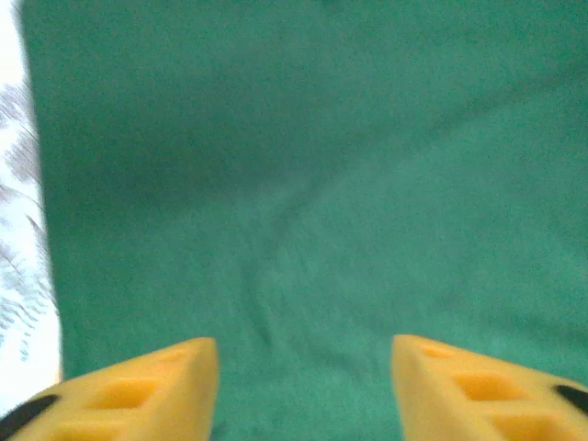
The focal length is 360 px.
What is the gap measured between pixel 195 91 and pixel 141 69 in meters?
0.045

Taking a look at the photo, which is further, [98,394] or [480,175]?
[480,175]

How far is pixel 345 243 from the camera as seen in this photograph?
252mm

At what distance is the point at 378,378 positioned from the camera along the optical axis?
0.238 metres

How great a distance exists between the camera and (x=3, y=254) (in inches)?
9.76

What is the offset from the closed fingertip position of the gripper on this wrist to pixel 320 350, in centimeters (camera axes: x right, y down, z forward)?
(1.4, 5.3, 14.7)

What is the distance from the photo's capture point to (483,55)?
278mm

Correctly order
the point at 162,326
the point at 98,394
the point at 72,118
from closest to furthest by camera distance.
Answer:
1. the point at 98,394
2. the point at 162,326
3. the point at 72,118

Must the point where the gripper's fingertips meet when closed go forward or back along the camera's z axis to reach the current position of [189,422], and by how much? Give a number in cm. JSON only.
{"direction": "back", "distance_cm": 2.1}

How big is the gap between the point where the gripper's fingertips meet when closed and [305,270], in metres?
0.156

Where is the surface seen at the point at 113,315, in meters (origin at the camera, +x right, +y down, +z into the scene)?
(-0.126, 0.065, 0.243)

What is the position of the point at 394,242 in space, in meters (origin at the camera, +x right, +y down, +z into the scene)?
(0.069, 0.015, 0.253)

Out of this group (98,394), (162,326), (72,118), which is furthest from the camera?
(72,118)

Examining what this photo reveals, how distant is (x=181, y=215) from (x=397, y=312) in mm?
166

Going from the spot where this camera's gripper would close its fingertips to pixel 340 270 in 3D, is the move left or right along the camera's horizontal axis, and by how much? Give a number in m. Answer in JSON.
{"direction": "right", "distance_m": 0.028}

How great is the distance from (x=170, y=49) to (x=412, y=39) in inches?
7.40

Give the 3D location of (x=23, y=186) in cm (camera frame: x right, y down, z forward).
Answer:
(-19.7, -2.5, 25.5)

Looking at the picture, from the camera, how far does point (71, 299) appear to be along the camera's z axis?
0.802ft

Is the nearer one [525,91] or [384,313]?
[384,313]

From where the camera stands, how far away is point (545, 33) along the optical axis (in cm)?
28.1

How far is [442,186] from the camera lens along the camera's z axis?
0.259m

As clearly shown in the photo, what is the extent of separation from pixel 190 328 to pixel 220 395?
0.048m

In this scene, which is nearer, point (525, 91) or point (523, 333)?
point (523, 333)

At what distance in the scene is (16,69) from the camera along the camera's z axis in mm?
268

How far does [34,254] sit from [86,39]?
16.6 centimetres

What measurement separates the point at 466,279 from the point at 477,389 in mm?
198

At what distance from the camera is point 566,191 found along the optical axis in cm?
26.1
